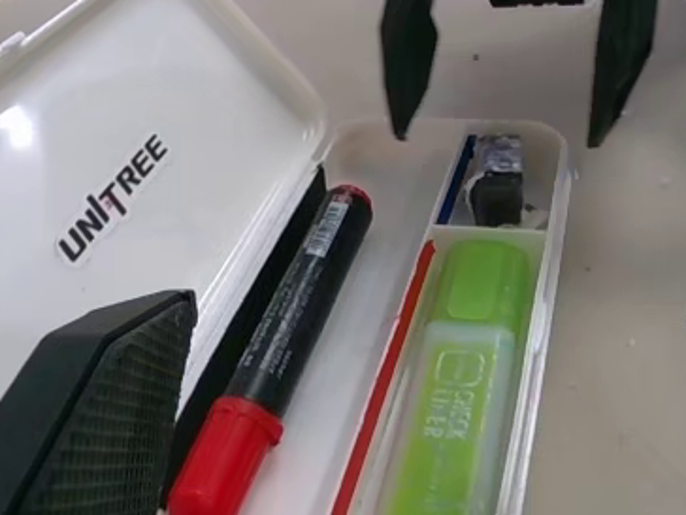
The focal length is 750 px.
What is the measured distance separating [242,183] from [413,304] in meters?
0.069

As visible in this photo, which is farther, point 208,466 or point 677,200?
point 677,200

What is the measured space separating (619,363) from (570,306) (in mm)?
25

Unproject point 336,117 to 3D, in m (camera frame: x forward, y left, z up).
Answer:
(0.329, 0.003, 0.061)

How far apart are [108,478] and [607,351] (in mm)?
164

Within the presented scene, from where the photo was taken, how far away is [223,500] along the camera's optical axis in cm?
17.4

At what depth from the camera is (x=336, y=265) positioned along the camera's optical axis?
9.16 inches

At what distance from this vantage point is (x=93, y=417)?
71 mm

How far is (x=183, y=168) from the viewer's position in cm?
22.9

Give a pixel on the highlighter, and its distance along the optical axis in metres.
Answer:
(455,429), 0.179 metres

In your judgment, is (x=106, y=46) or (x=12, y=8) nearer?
(x=106, y=46)

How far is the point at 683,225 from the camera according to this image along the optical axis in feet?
0.782

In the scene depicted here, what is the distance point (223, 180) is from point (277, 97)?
47mm

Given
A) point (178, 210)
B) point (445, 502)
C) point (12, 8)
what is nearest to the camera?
point (445, 502)

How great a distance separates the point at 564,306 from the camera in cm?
22.1

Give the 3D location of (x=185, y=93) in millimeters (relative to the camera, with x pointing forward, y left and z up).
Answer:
(243, 50, 53)

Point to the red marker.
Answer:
(277, 355)

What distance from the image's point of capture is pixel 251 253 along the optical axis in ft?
0.757

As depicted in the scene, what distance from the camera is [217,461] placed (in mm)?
179
